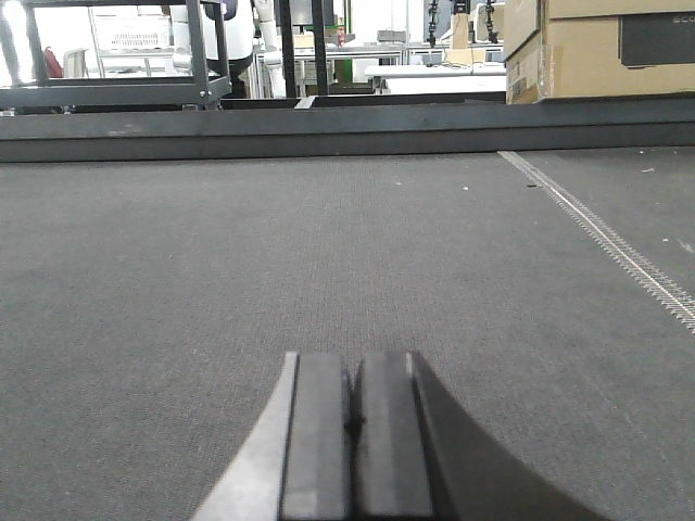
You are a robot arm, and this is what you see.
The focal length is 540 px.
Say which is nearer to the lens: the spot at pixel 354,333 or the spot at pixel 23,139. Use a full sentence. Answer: Comparing the spot at pixel 354,333 with the spot at pixel 23,139, the nearer to the camera is the spot at pixel 354,333.
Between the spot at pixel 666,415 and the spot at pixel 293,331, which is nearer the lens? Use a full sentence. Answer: Between the spot at pixel 293,331 and the spot at pixel 666,415, the lens is nearest to the spot at pixel 666,415.
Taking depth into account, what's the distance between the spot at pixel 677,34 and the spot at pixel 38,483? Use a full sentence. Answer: The spot at pixel 677,34 and the spot at pixel 38,483 are 38.0 inches apart.
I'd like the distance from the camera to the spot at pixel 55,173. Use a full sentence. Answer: Relative to the camera, the spot at pixel 55,173 sits at a depth of 34.4 inches.
